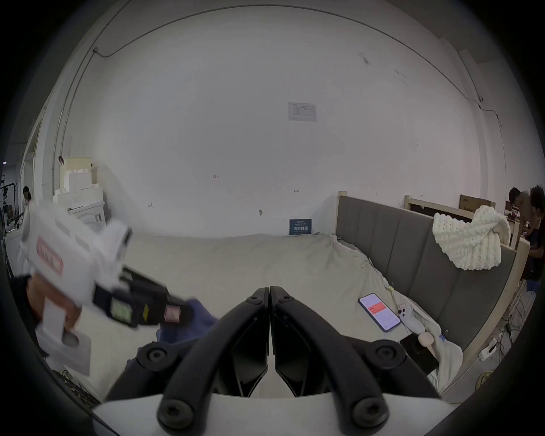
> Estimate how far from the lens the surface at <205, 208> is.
~118.2 cm
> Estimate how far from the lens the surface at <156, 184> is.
~111.2 cm
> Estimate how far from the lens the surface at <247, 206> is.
~119.9 cm
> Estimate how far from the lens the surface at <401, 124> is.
~108.7 cm
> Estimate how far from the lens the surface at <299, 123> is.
~108.1 cm
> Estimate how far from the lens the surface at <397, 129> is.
~110.0 cm
